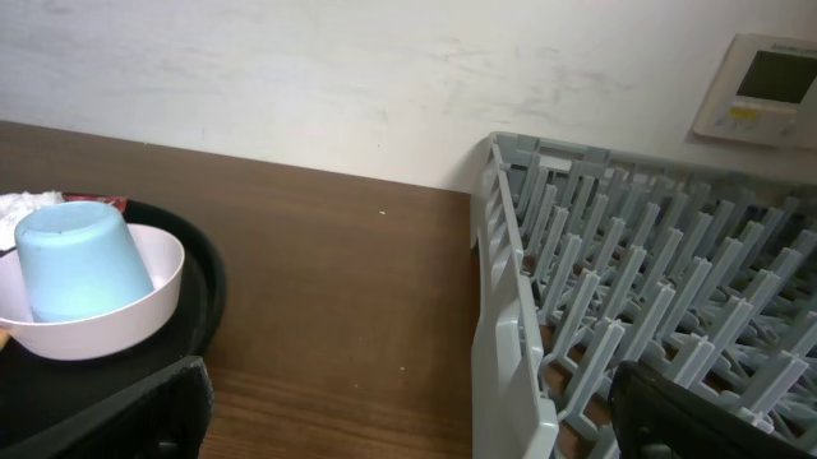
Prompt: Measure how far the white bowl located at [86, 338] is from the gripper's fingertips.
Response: 0.269 meters

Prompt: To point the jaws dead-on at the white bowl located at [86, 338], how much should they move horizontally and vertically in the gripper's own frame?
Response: 0.207 meters left, then 0.104 meters down

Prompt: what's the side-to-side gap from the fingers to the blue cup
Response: 0.205 meters left

